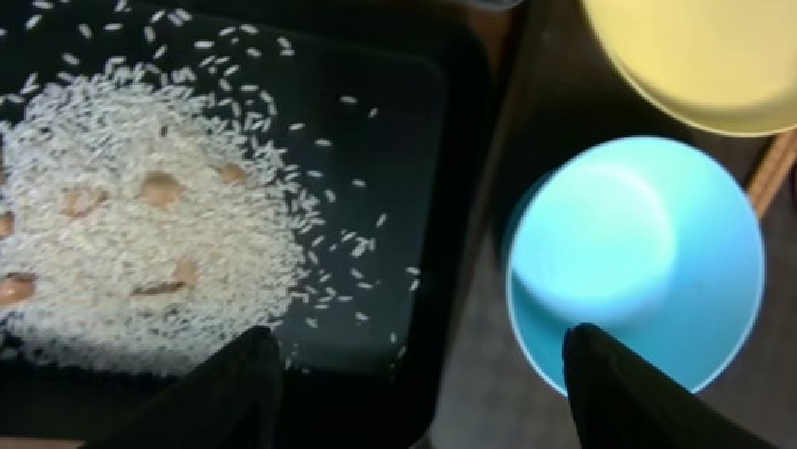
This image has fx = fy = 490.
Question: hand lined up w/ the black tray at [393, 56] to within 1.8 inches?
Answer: Yes

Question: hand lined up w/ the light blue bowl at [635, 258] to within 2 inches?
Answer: No

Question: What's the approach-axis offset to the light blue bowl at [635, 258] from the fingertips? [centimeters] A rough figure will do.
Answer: 14 centimeters

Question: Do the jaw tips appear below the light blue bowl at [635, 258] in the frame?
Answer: Yes

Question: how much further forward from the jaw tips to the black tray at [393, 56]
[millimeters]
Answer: 167 millimeters

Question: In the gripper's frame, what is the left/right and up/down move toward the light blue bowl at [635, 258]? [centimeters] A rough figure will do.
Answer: Right by 11 centimeters, down by 8 centimeters

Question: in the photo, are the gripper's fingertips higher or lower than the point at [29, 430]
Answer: Higher

